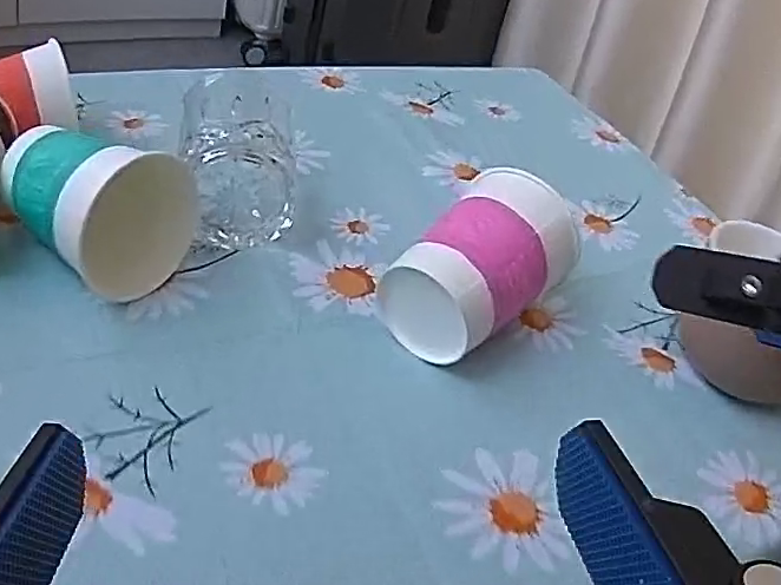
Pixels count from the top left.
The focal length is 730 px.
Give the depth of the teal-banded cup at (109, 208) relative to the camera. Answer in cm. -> 31.2 cm
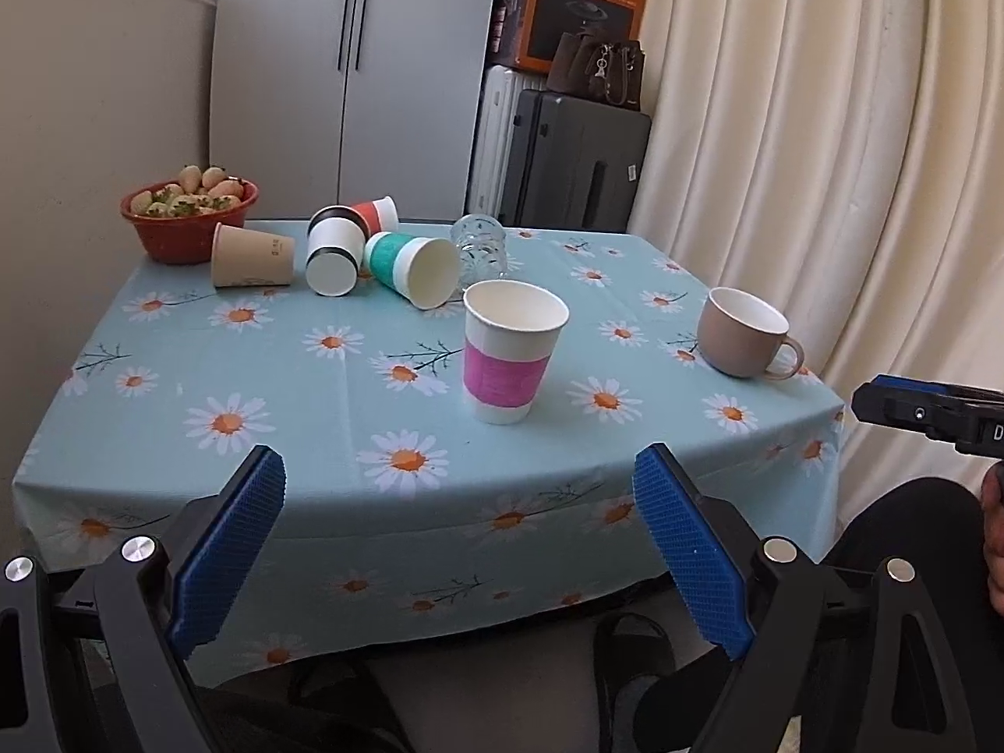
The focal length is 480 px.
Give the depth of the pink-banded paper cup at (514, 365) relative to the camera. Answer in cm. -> 32.0 cm
